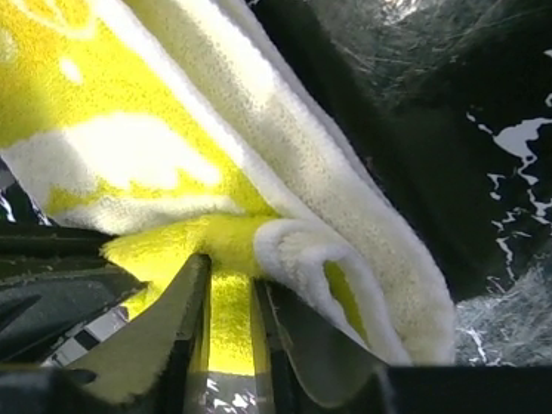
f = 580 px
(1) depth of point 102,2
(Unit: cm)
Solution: Somewhere near 11.2 centimeters.
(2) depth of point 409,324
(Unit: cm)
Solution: Somewhere near 12.6 centimeters.
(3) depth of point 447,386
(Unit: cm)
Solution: Somewhere near 3.5 centimeters.
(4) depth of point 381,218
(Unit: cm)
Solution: Somewhere near 11.4 centimeters.
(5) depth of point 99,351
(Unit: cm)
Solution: Somewhere near 8.5 centimeters.
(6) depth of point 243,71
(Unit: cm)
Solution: Somewhere near 10.8 centimeters.
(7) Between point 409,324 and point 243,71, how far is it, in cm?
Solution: ~6.4 centimeters
